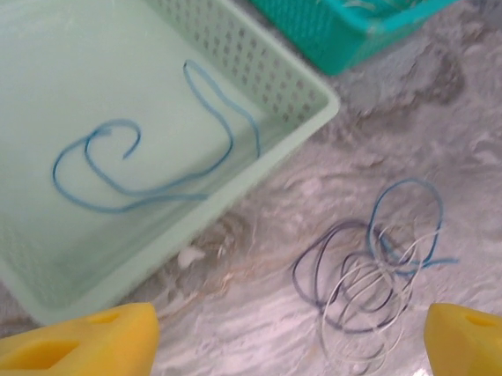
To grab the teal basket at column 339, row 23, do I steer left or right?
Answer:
right
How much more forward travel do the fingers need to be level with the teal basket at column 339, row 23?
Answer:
approximately 293 mm
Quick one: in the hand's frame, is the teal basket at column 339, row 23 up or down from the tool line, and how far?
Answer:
up: 77 mm
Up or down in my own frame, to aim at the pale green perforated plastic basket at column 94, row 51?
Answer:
up
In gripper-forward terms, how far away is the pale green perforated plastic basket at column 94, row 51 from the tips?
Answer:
approximately 304 mm
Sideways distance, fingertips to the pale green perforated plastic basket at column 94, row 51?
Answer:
left: 199 mm
